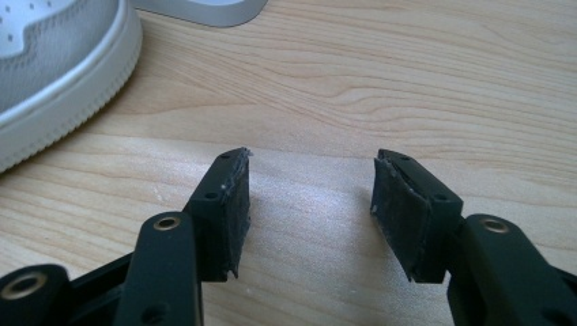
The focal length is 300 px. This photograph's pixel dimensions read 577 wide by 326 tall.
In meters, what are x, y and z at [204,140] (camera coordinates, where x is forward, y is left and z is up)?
(0.123, 0.035, 0.009)

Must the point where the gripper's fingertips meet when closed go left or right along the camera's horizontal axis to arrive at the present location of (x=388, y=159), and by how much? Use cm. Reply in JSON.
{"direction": "right", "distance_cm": 1.9}

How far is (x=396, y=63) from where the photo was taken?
147 millimetres

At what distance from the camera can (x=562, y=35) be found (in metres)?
0.158

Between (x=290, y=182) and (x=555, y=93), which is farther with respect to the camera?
(x=555, y=93)

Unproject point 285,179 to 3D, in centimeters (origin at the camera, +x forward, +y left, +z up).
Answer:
(11.4, 0.1, -0.7)

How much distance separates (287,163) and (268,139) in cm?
1.4

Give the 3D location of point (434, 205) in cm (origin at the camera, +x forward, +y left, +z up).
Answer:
(6.1, -3.0, -0.9)

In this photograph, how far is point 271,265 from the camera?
0.099 meters

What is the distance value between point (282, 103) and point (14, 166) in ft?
0.364

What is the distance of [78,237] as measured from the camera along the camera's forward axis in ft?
0.337

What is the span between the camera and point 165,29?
0.159 meters

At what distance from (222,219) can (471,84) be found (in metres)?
0.135

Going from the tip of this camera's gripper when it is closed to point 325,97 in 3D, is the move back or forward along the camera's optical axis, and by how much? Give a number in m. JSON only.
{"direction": "forward", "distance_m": 0.023}

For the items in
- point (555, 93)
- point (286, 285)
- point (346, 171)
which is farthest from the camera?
point (555, 93)

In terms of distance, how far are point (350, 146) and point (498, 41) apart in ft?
0.358

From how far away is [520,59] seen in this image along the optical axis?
0.149 meters

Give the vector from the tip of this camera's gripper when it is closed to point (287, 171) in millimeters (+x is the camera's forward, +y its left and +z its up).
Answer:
(4, 9, 3)

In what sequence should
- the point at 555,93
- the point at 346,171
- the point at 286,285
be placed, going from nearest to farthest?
the point at 286,285 → the point at 346,171 → the point at 555,93

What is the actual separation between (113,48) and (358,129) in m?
0.107

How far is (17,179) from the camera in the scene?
0.114 meters

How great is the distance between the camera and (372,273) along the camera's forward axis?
0.098m

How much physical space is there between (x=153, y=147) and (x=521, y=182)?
0.147 m

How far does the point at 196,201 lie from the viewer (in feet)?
0.222

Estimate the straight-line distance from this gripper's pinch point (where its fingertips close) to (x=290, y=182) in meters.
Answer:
0.008

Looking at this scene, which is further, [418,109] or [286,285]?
[418,109]
